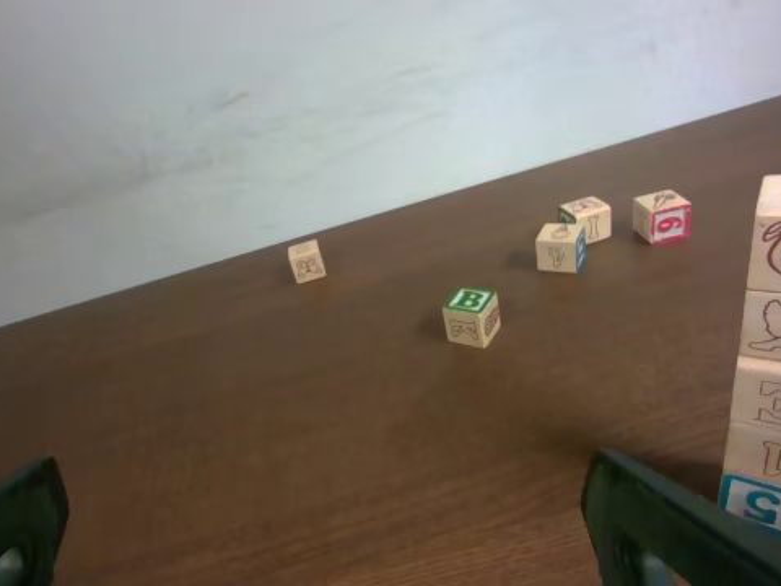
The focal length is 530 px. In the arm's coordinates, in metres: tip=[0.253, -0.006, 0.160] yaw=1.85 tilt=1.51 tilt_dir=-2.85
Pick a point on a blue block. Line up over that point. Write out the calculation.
Blue block: at (776, 507)
Going straight down, the gripper lands: below the image
Gap right in the image ≈ 0.153 m
Gap up in the image ≈ 0.079 m
Image right, in the arm's axes = (cos(yaw), sin(yaw)) = (cos(1.85), sin(1.85)) = (-0.276, 0.961)
Image up, in the arm's axes = (-sin(yaw), cos(yaw)) = (-0.961, -0.276)
Move = gap right · image right + gap up · image up = 0.153 · (-0.276, 0.961) + 0.079 · (-0.961, -0.276) = (-0.118, 0.125) m
Target = tip + move = (0.253, -0.006) + (-0.118, 0.125) = (0.135, 0.119) m
Length of the move = √((-0.118)² + 0.125²) = 0.172 m
Lined up before the move (within 0.02 m)? 0.172 ≥ 0.02, so no
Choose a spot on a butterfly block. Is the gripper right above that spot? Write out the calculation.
Butterfly block: at (469, 310)
Going straight down, the gripper lands: below the image
Gap right in the image ≈ 0.066 m
Gap up in the image ≈ 0.251 m
Image right, in the arm's axes = (cos(yaw), sin(yaw)) = (cos(1.85), sin(1.85)) = (-0.276, 0.961)
Image up, in the arm's axes = (-sin(yaw), cos(yaw)) = (-0.961, -0.276)
Move = gap right · image right + gap up · image up = 0.066 · (-0.276, 0.961) + 0.251 · (-0.961, -0.276) = (-0.259, -0.006) m
Target = tip + move = (0.253, -0.006) + (-0.259, -0.006) = (-0.006, -0.012) m
Length of the move = √((-0.259)² + (-0.006)²) = 0.259 m
Lined up (within 0.02 m)? 0.259 ≥ 0.02, so no
